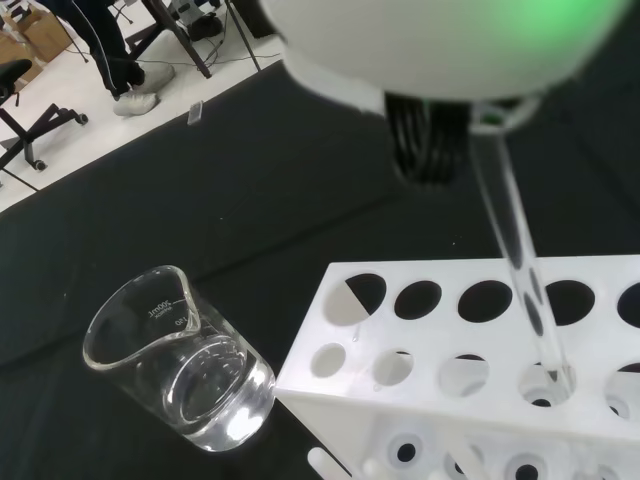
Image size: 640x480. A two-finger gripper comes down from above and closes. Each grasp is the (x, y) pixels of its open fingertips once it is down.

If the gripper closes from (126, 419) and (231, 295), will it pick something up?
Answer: Yes

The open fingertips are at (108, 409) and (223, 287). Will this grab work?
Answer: Yes

